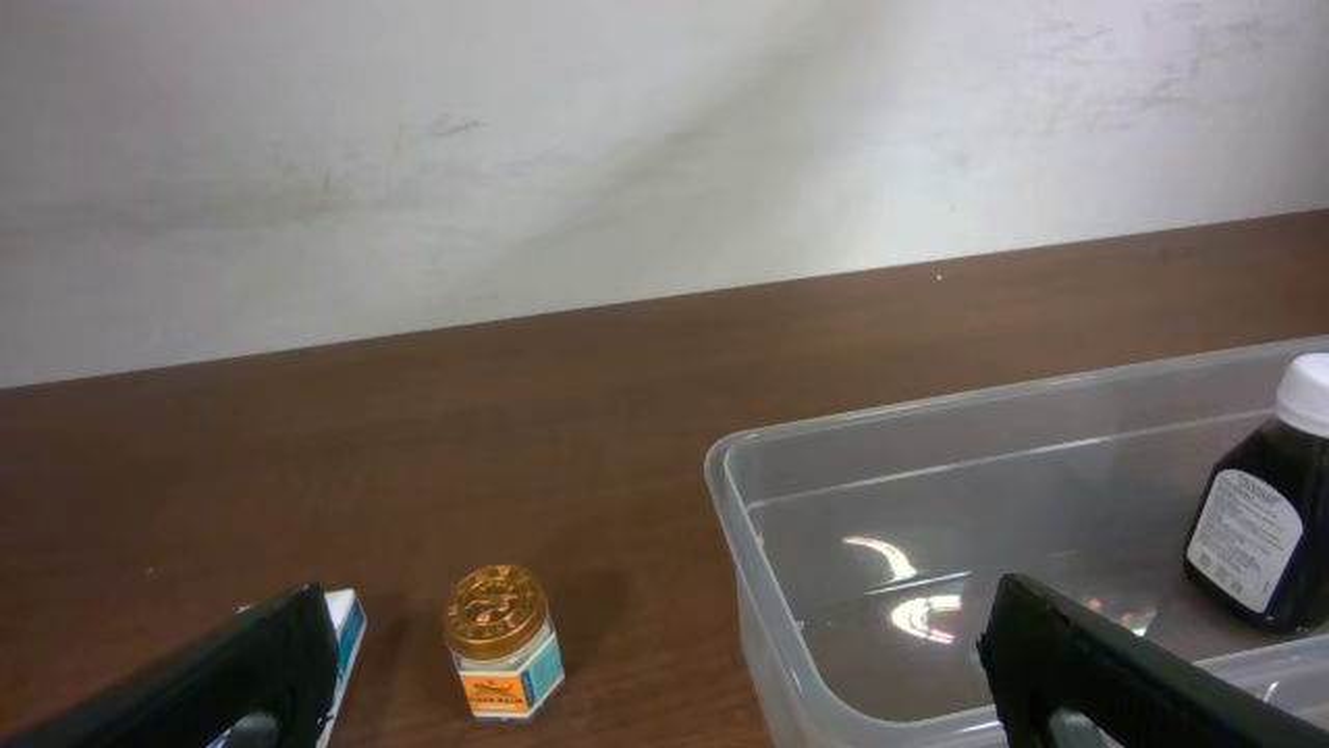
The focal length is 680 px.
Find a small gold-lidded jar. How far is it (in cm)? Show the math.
Pixel: (501, 634)
Edge pixels: (453, 655), (552, 631)
Apparent size = sqrt((552 - 453)**2 + (655 - 631)**2) = 102 px
Real size ~ 3.7 cm
Distance = focal length * real size / apparent size = 680 * 3.7 / 102 = 24.7 cm
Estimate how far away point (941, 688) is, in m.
0.268
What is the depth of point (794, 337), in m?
0.548
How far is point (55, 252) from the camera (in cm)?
52.4
